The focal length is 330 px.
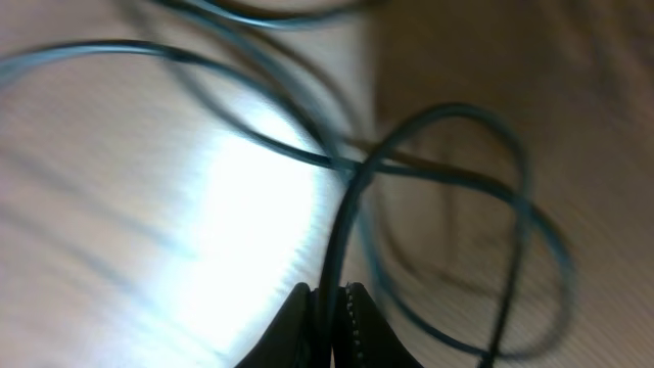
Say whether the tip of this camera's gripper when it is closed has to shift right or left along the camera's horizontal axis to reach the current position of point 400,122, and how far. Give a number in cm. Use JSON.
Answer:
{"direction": "right", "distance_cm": 3.1}

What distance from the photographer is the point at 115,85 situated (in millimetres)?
140

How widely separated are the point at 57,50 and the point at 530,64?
0.621 feet

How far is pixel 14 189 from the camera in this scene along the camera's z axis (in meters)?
0.168

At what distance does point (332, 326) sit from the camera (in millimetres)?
80

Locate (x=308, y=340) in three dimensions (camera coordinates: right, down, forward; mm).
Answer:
(-5, 34, 73)

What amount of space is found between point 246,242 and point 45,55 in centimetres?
11.8

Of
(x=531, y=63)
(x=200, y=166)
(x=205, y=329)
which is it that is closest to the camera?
(x=531, y=63)

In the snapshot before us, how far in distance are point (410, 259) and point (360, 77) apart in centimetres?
9.5

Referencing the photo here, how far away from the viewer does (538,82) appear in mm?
129

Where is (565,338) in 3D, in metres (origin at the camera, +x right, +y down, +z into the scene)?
(0.137, 0.089, 0.190)

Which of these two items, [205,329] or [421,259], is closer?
[421,259]

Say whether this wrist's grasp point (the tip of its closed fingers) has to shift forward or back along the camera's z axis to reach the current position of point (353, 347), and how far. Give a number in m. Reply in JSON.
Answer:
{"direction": "back", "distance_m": 0.029}

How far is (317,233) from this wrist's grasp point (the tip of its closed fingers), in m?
0.073

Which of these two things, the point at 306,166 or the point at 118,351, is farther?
the point at 118,351

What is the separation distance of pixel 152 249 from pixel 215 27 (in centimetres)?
12.1

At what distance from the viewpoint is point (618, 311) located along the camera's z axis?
0.585ft

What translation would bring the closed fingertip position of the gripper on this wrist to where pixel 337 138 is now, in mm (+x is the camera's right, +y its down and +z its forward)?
(5, -54, 49)

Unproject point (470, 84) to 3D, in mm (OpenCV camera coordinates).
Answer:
(56, -40, 131)

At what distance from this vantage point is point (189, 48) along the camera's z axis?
0.132 meters

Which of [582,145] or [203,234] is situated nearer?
[582,145]

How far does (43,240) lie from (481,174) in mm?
232

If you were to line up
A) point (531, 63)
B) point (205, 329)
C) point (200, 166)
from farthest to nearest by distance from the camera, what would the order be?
point (205, 329)
point (200, 166)
point (531, 63)

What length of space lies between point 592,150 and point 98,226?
0.240 m

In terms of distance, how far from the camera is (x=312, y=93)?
0.448 feet

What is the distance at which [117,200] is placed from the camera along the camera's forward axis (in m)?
0.167

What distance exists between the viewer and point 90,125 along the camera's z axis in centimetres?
14.9
